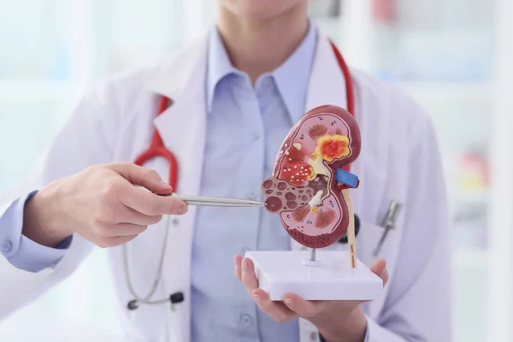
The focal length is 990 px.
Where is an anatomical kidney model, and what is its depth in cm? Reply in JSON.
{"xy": [316, 177], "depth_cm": 85.0}
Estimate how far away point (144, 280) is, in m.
0.995
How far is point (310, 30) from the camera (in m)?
1.053
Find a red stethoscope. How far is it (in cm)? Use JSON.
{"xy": [172, 159], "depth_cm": 99.1}
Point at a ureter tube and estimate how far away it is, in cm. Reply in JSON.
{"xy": [350, 228], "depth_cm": 84.8}
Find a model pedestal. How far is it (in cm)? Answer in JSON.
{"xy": [314, 276], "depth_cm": 80.4}
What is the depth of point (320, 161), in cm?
84.8
